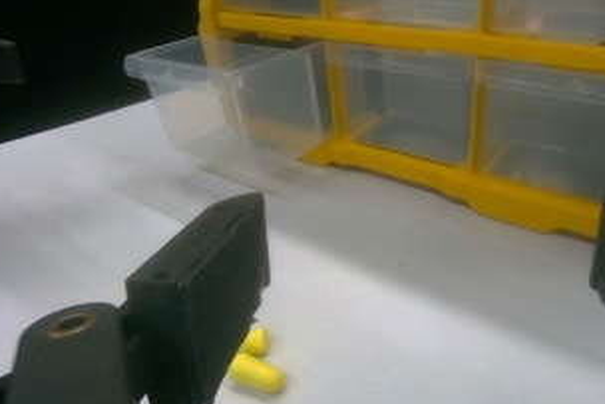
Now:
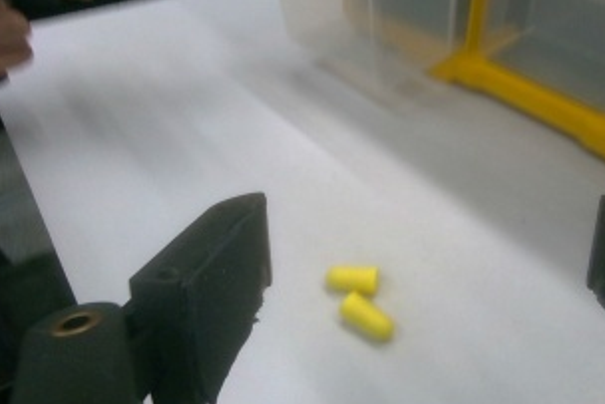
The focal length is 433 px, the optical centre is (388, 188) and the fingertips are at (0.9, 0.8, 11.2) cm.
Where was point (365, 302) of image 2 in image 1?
[254, 361]
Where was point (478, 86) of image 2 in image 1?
[351, 164]
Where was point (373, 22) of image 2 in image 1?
[241, 119]
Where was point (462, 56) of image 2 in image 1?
[332, 141]
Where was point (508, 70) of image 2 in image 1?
[371, 146]
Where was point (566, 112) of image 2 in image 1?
[425, 171]
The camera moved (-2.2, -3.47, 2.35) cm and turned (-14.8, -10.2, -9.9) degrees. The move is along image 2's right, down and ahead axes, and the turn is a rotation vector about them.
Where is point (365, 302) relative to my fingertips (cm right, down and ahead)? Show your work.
In image 1: (254, 361)
Lens distortion: small
Corrected for the turn = (254, 361) rotated by (14.8, 10.2, 9.9) degrees = (324, 221)
Disparity in y = 221 - 302 = -81 px
Pixels from centre = 221 - 188 = 33 px
Depth = (focal length * move down - pixels from centre * move ahead) / disparity = (433 * (-3.47) - 33 * 2.35) / (-81) = (-1502.51 - 77.55) / (-81) = -1580.06 / (-81) = 19.5 cm
Right of the camera = (x - centre x) * depth / focal length = (365 - 388) * 19.5 / 433 = -1.0 cm
Down from the camera = (y - centre y) * depth / focal length = (302 - 188) * 19.5 / 433 = 5.1 cm
From the fingertips = (right, down, depth) - fingertips = (-1.0, 5.1, 19.5) - (0.9, 0.8, 11.2) = (-1.9, 4.3, 8.3) cm
Between the fingers? no
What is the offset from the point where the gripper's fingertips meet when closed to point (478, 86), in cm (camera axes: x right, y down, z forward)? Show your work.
In image 1: (351, 164)
Lens distortion: small
Corrected for the turn = (351, 164) rotated by (14.8, 10.2, 9.9) degrees = (443, 48)
Disparity in y = 48 - 86 = -38 px
Pixels from centre = 48 - 188 = -140 px
Depth = (focal length * move down - pixels from centre * move ahead) / disparity = (433 * (-3.47) - (-140) * 2.35) / (-38) = (-1502.51 - (-329)) / (-38) = -1173.51 / (-38) = 30.9 cm
Right of the camera = (x - centre x) * depth / focal length = (478 - 388) * 30.9 / 433 = 6.4 cm
Down from the camera = (y - centre y) * depth / focal length = (86 - 188) * 30.9 / 433 = -7.3 cm
From the fingertips = (right, down, depth) - fingertips = (6.4, -7.3, 30.9) - (0.9, 0.8, 11.2) = (5.5, -8.1, 19.7) cm
Between the fingers? no
